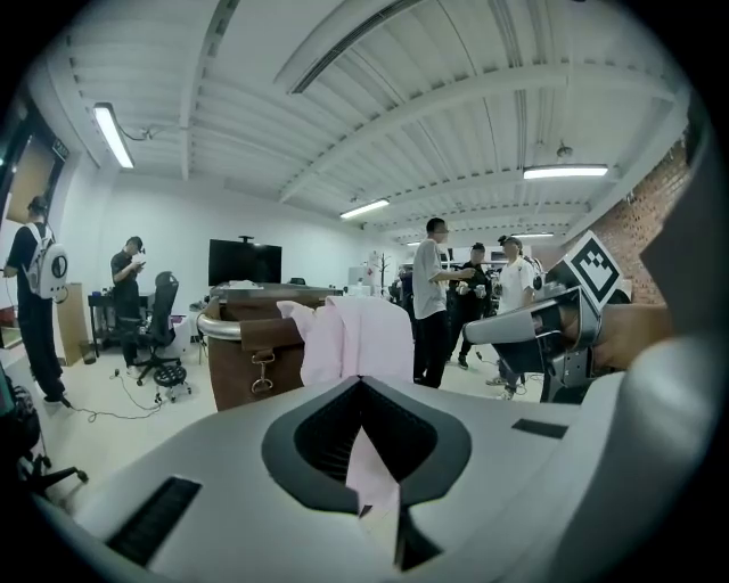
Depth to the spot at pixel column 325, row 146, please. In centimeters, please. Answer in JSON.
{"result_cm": 192}
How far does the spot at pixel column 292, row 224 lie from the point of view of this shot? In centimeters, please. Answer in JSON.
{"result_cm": 345}
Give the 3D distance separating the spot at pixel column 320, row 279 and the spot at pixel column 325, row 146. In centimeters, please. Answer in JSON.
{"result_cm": 283}
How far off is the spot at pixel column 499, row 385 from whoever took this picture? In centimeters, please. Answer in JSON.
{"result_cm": 152}
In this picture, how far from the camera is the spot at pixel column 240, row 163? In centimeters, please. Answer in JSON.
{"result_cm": 202}
